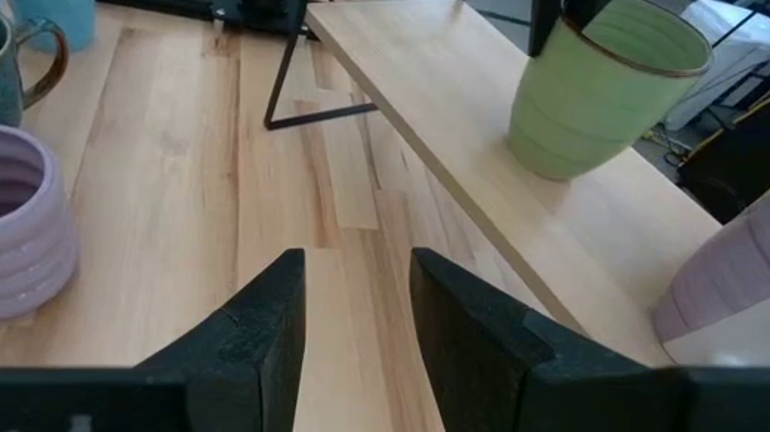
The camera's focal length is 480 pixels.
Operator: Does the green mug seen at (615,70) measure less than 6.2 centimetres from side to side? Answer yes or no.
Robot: No
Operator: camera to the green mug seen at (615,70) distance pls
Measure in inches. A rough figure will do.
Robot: I'd estimate 10 inches.
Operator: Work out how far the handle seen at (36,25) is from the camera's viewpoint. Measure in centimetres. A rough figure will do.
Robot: Roughly 37 centimetres.
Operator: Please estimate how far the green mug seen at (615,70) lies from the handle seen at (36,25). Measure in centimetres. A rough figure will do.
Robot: About 40 centimetres.
